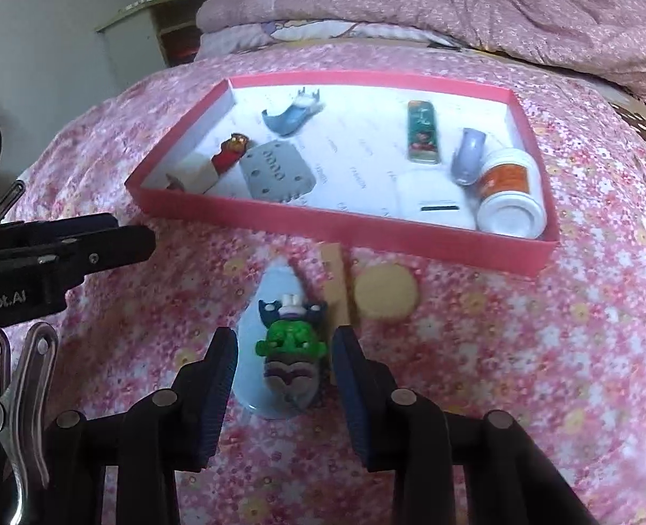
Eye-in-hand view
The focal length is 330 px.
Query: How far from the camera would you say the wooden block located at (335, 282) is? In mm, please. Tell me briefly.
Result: It's about 166 mm away.
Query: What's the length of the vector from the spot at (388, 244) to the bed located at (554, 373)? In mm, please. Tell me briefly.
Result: About 116 mm, straight-line.
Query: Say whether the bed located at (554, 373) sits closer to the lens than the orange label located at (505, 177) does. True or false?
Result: True
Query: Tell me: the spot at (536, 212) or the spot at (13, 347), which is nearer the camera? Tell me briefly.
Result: The spot at (536, 212) is nearer.
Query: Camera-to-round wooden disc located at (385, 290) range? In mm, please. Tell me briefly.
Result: Roughly 160 mm.
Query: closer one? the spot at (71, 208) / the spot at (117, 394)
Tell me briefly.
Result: Pretty sure it's the spot at (117, 394).
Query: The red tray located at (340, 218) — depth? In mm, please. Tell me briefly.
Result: About 169 mm.
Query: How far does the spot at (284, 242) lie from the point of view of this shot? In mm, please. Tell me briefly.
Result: 198 mm.
